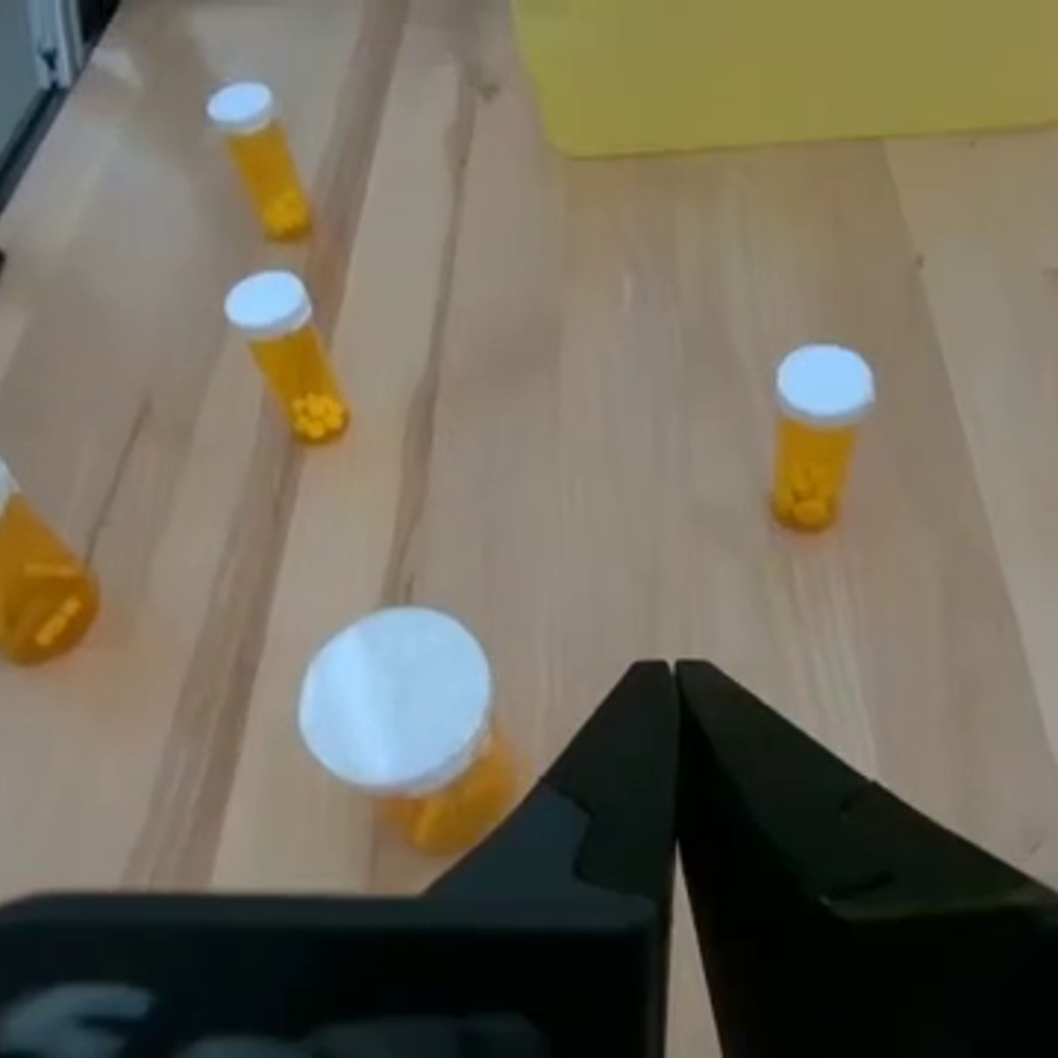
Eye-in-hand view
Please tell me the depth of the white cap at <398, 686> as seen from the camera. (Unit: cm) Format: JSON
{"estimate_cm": 22}
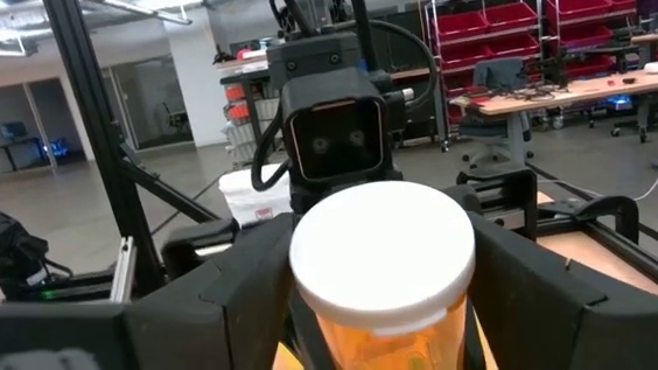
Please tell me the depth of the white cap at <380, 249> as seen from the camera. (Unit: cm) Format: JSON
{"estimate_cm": 9}
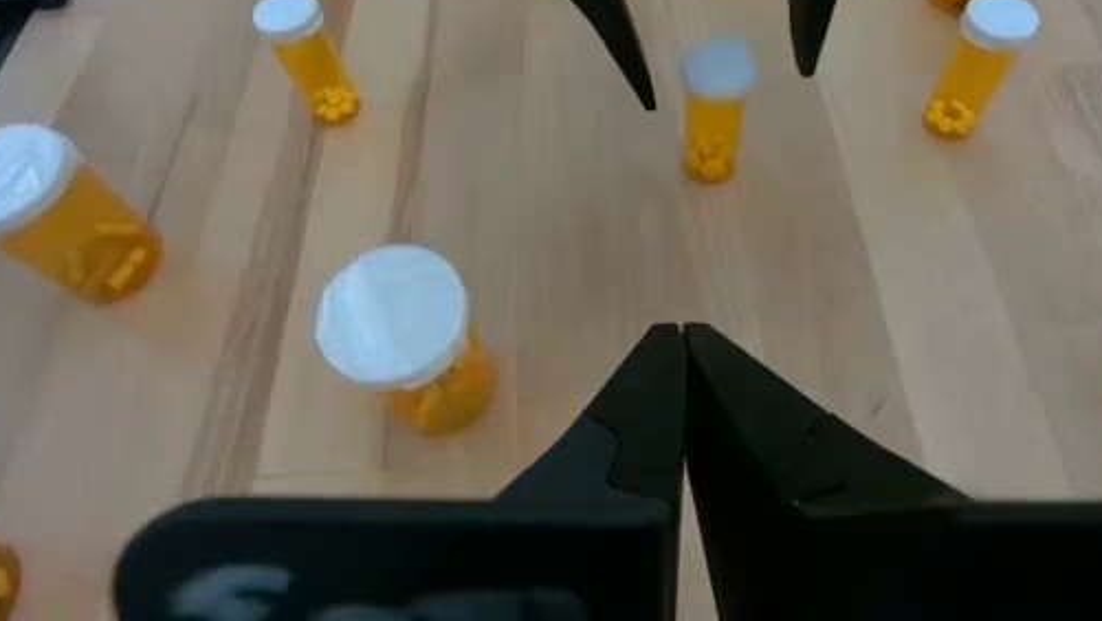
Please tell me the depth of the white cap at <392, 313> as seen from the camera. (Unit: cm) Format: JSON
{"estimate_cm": 21}
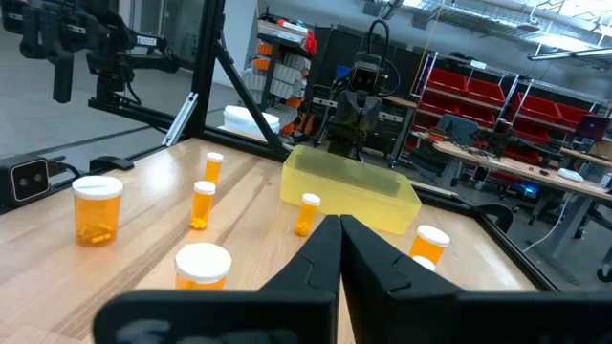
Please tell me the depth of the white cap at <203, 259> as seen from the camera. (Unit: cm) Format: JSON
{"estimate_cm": 26}
